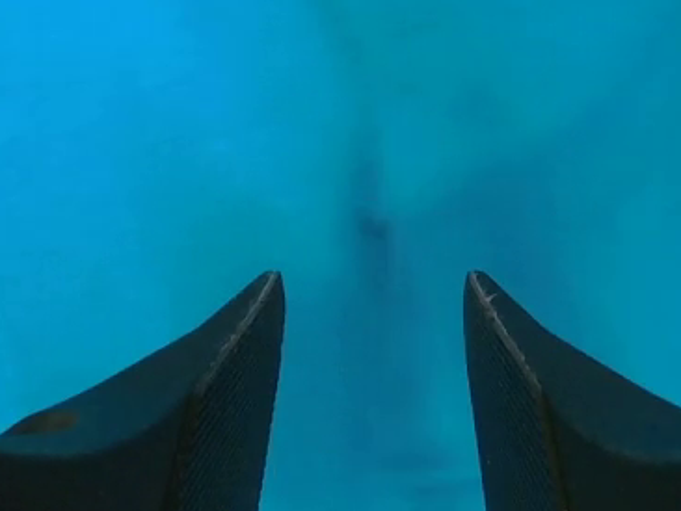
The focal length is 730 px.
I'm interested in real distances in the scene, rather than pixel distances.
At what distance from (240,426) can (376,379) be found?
0.10 m

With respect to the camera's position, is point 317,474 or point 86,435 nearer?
point 86,435

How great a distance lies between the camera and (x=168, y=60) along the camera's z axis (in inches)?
7.91

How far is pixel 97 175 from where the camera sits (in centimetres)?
21.1

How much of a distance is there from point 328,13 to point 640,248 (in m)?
0.10

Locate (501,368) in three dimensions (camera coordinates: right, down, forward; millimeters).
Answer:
(23, 16, 103)

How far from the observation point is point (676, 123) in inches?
7.08

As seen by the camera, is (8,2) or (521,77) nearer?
(521,77)

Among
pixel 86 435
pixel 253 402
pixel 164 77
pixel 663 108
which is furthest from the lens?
pixel 164 77

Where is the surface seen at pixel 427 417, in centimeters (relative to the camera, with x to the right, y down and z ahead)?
(2.4, 4.5, 20.6)

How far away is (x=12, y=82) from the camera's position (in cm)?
21.1

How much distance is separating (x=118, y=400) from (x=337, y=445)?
135mm

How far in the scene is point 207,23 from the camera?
0.647 ft

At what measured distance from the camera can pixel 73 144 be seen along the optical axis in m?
0.21

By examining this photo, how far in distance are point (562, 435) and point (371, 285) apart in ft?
0.43

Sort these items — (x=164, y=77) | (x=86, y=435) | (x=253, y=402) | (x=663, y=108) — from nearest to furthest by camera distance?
(x=86, y=435) → (x=253, y=402) → (x=663, y=108) → (x=164, y=77)

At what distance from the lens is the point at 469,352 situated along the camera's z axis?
14.2 centimetres

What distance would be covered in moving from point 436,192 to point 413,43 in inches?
1.57

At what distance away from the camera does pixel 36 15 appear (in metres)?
0.21

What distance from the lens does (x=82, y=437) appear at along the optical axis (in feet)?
0.23

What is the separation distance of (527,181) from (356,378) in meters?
0.07

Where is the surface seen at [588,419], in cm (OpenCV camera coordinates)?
(2.6, 1.7, 7.6)

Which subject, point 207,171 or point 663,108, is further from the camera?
point 207,171
